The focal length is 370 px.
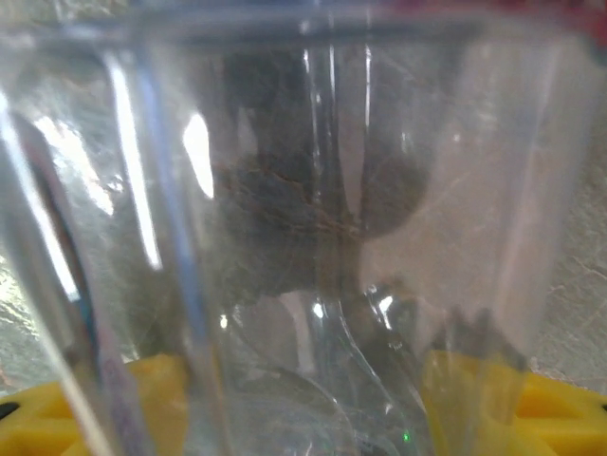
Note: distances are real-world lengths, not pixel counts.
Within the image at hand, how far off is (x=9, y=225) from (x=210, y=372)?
56 mm

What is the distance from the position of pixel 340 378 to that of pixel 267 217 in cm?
5.1

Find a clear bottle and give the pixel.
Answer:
(313, 237)

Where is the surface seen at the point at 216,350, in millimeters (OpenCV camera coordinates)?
(-22, 31, 92)

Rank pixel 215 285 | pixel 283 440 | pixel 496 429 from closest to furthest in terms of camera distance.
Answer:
pixel 496 429
pixel 215 285
pixel 283 440

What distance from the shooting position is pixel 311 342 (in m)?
0.091

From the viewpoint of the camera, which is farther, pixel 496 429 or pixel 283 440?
pixel 283 440

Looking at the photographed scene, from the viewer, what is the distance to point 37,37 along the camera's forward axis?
0.062 metres

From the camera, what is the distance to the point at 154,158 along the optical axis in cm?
7.1

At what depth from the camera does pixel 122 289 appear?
0.271ft

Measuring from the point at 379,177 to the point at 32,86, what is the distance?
0.066m

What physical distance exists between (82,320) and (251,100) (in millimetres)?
65

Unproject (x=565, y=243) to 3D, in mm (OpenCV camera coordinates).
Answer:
(60, 4, 85)

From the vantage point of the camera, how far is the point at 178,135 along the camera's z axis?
0.228 ft

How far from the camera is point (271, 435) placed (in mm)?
108

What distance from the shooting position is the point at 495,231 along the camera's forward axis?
8.3 centimetres

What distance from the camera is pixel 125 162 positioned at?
7.1cm

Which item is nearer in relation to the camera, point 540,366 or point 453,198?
point 453,198
